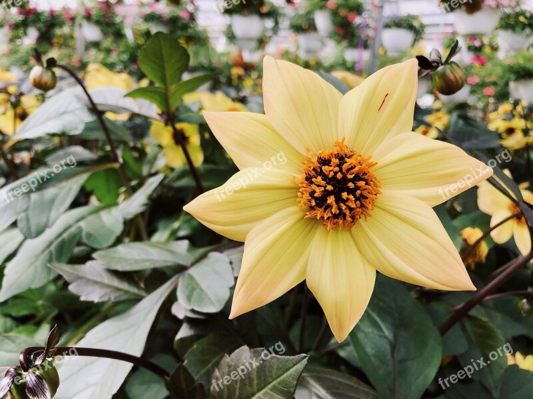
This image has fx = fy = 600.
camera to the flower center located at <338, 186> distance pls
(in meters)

0.196 meters.

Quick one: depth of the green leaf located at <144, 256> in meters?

0.234 meters.

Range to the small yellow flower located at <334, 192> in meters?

0.197 meters.

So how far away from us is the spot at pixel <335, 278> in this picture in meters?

0.180 meters.

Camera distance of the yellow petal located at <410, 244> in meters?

0.179 meters.

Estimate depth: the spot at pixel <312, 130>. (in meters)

0.193 meters.

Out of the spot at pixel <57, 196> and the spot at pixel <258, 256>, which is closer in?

The spot at pixel <258, 256>.

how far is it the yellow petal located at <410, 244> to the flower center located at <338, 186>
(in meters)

0.031 meters.

